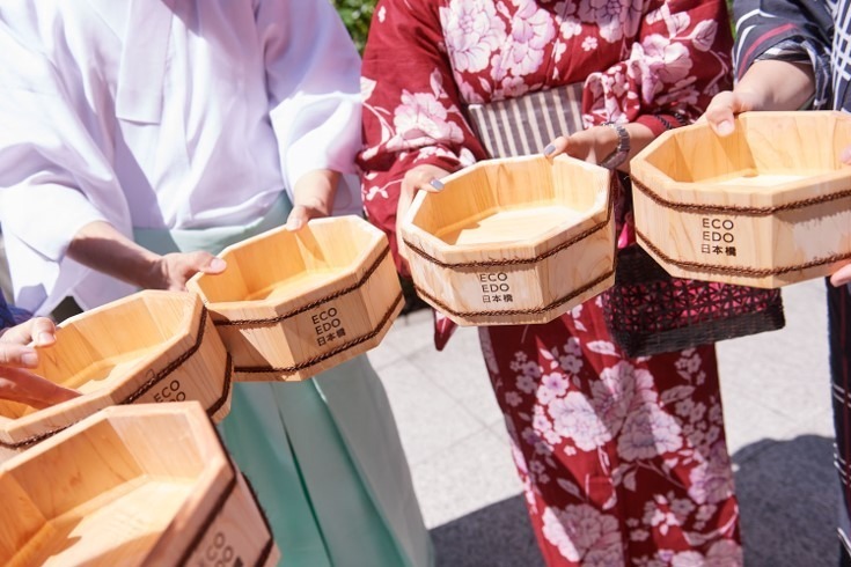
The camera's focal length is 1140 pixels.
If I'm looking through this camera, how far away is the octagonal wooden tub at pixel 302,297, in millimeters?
approximately 1169 millimeters
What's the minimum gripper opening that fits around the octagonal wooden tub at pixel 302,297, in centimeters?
approximately 20.0 centimeters
